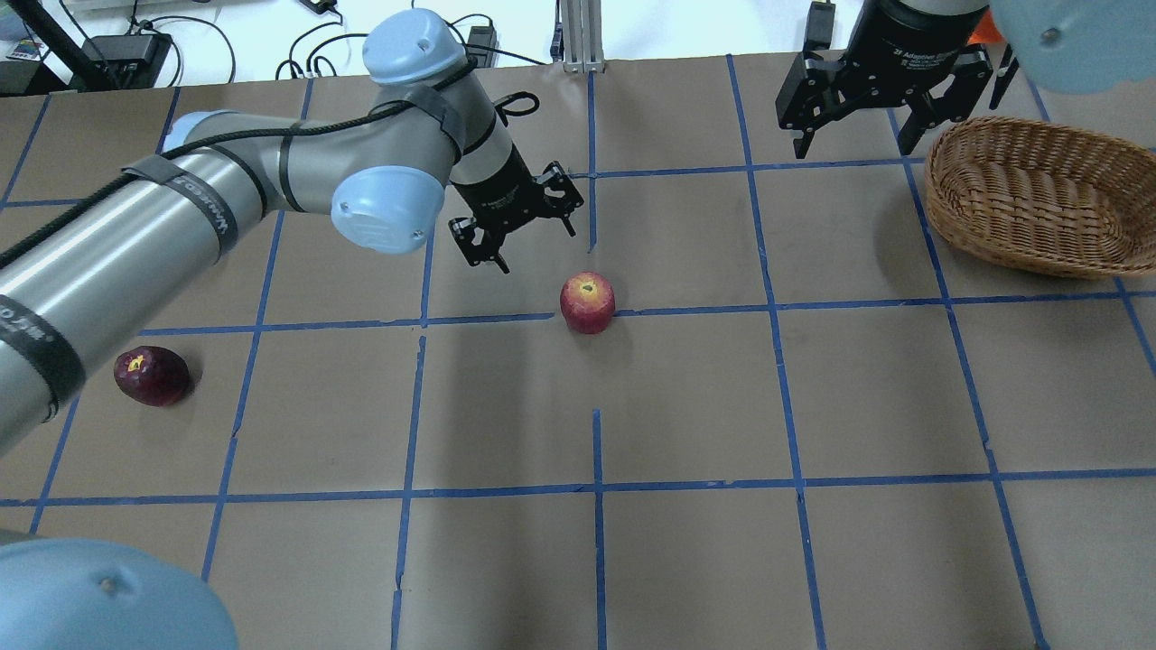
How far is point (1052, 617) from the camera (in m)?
0.70
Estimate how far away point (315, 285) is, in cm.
93.2
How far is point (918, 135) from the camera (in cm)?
53.5
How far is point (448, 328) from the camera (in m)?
0.89
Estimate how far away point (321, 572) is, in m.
0.76
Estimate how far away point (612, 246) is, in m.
0.93
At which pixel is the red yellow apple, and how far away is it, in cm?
(587, 298), 83.1 cm
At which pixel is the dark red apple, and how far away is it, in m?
(156, 376), 0.808 m
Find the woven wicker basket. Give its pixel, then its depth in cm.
(1053, 199), 90.0 cm
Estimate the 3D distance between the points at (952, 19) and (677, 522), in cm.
57.7
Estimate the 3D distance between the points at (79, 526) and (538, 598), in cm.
59.5
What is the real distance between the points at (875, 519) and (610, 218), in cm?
53.5
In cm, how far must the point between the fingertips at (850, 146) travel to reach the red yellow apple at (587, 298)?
37.4
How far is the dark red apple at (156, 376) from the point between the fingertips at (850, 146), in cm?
85.2
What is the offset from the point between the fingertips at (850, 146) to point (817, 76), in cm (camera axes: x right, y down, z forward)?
-6.4, -2.7, -9.2
